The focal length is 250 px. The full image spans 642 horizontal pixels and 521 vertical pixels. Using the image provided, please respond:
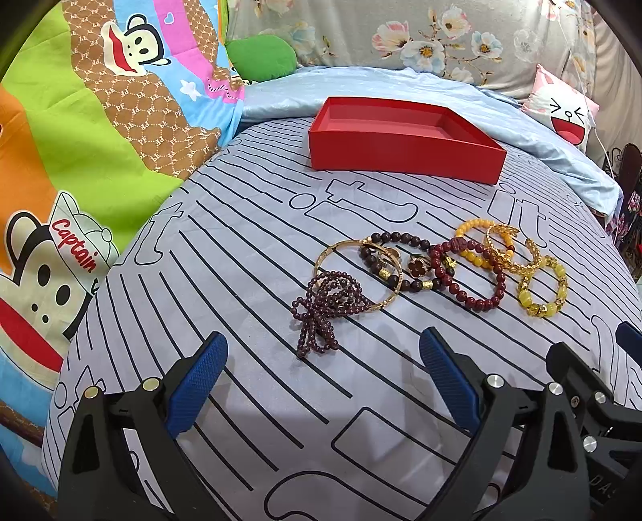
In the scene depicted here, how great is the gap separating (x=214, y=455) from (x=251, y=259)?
13.9 cm

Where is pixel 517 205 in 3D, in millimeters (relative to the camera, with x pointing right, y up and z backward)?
(234, 65, -221)

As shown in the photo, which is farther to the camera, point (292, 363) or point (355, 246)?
point (355, 246)

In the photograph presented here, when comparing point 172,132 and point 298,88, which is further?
point 298,88

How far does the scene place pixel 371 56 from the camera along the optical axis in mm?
853

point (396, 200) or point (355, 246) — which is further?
point (396, 200)

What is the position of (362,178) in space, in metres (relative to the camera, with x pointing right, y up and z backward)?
(0.045, 0.090, -0.257)

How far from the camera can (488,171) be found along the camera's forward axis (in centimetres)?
23.5

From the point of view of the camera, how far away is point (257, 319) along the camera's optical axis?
0.489 feet

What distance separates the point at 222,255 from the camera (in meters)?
0.188

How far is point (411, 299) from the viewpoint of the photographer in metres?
0.153

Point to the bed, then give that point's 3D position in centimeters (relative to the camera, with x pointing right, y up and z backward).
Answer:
[241,257], at (-6.2, 0.3, -18.6)

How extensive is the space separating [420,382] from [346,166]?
0.232 meters

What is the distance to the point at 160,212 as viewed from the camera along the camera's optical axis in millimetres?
239

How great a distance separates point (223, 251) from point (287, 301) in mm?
76

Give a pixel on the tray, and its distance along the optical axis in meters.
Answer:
(405, 154), 0.244 meters

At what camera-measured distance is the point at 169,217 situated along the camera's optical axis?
0.229 m

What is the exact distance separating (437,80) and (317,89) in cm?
71.7

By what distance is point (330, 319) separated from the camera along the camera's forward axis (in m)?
0.147
